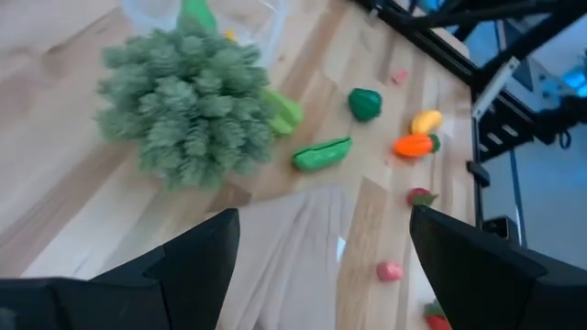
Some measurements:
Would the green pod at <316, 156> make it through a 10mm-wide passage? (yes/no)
No.
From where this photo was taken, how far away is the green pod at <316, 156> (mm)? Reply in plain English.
377mm from the camera.
